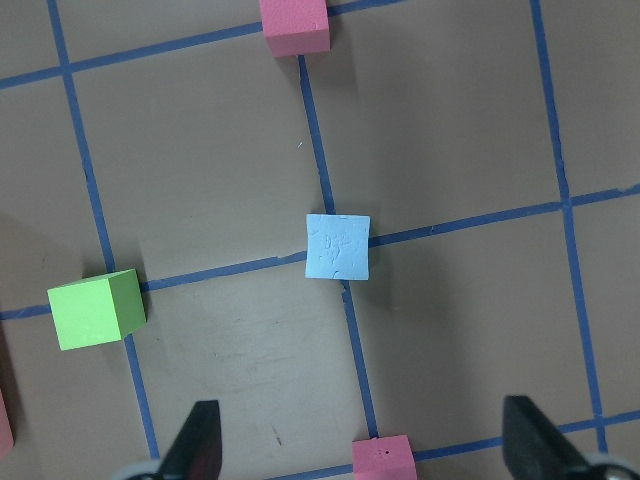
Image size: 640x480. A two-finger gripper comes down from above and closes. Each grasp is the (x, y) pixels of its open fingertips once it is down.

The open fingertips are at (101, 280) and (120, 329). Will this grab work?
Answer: No

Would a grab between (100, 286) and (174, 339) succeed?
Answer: No

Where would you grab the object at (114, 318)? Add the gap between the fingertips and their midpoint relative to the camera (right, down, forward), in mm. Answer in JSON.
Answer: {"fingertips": [[80, 273], [118, 342]], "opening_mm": 80, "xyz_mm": [-223, 66, 464]}

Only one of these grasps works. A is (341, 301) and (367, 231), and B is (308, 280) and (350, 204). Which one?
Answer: B

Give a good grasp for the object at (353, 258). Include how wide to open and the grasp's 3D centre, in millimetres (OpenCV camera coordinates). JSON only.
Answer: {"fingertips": [[299, 244], [376, 246]], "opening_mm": 76, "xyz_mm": [15, 3, 455]}

